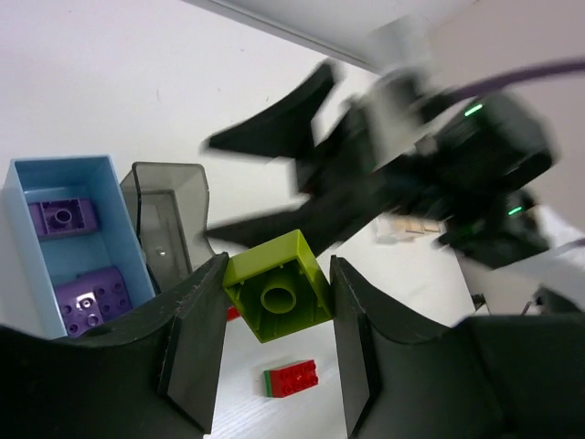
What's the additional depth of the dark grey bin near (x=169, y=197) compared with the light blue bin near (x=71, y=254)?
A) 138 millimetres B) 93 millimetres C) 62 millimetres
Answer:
B
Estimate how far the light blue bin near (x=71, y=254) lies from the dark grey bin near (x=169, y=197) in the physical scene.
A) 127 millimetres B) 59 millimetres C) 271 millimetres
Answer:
A
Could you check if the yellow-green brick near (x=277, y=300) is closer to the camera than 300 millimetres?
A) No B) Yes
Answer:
B
